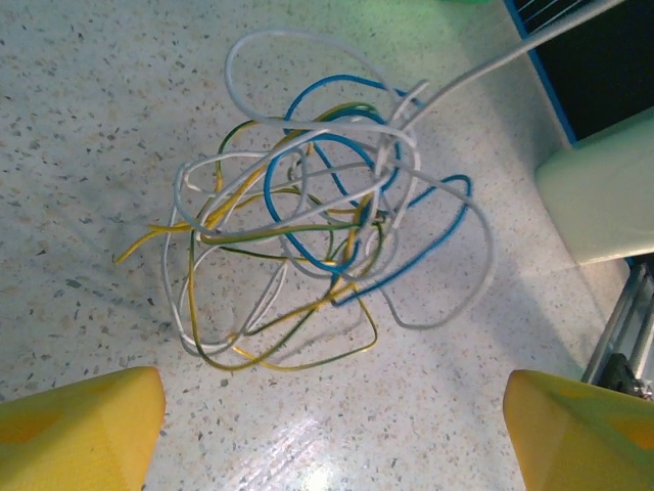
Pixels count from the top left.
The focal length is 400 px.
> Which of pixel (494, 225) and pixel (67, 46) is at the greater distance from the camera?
pixel (494, 225)
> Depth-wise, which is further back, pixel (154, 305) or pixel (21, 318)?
pixel (154, 305)
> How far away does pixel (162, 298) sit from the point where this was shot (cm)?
about 17.1 centimetres
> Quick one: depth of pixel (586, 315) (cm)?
about 41.1 centimetres
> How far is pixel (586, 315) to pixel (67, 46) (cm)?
about 48.0 centimetres
